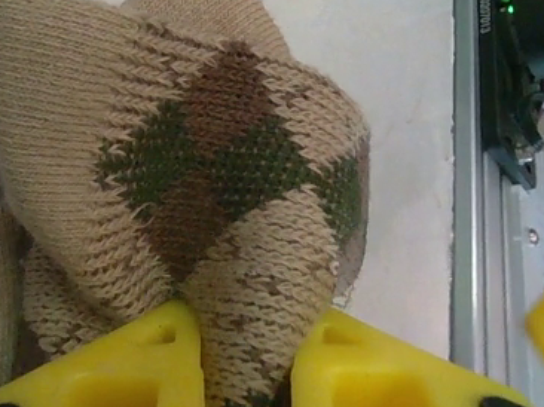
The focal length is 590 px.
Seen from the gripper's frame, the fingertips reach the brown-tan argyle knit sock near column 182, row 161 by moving 0.4 inches to the left, 1.3 inches up and 0.0 inches forward.
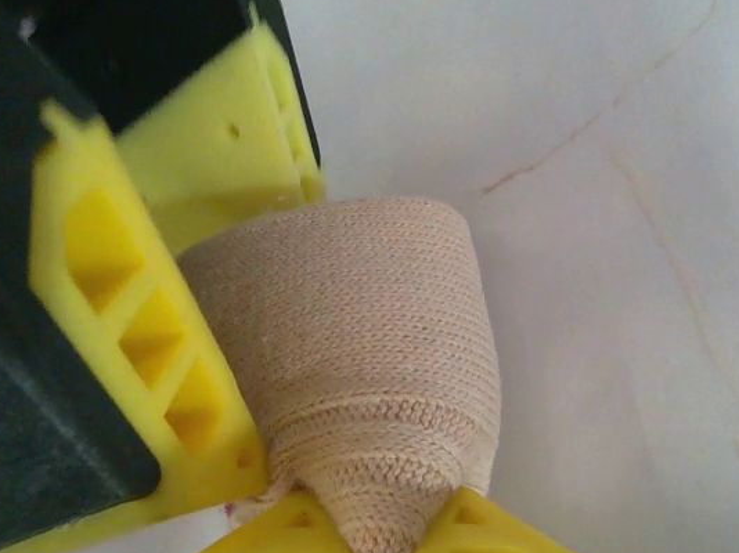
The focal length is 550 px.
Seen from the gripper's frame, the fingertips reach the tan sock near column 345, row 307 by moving 0.3 inches to the left, 1.4 inches up and 0.4 inches forward.
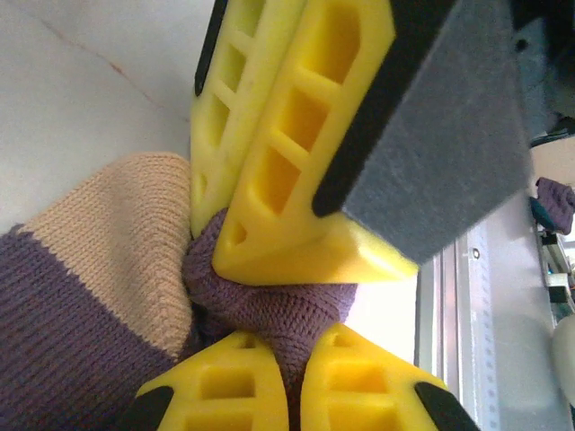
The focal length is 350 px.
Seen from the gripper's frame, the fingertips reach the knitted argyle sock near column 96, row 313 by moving 1.8 inches to the left, 0.7 inches up and 0.3 inches back.
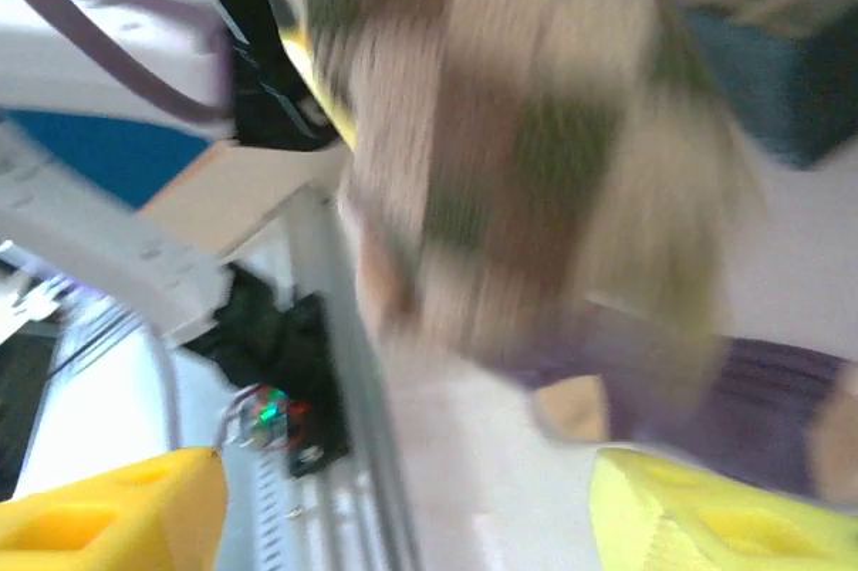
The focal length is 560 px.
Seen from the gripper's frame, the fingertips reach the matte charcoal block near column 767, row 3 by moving 9.2 inches to the right, 2.7 inches up and 13.2 inches forward.
